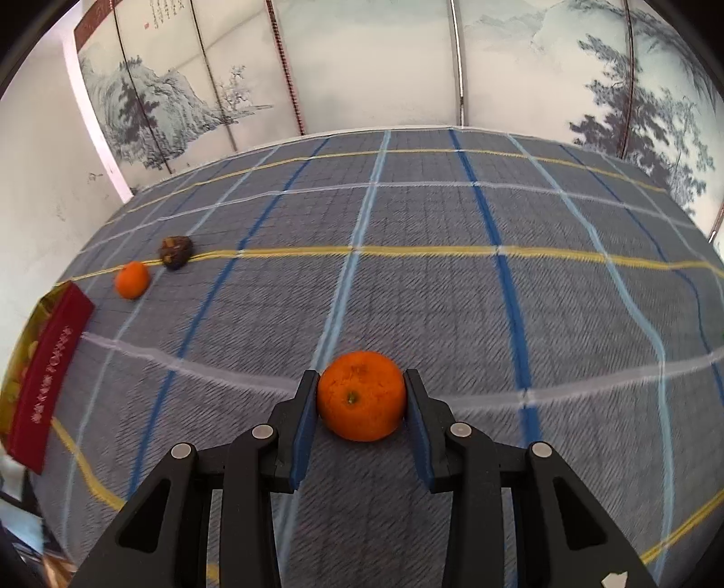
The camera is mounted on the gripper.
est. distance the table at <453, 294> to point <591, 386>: 3.9 in
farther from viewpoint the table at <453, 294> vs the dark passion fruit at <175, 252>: the dark passion fruit
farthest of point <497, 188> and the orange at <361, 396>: point <497, 188>
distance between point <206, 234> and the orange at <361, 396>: 10.1 in
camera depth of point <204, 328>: 6.8 in
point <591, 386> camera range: 4.1 in
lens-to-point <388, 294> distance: 6.5 in
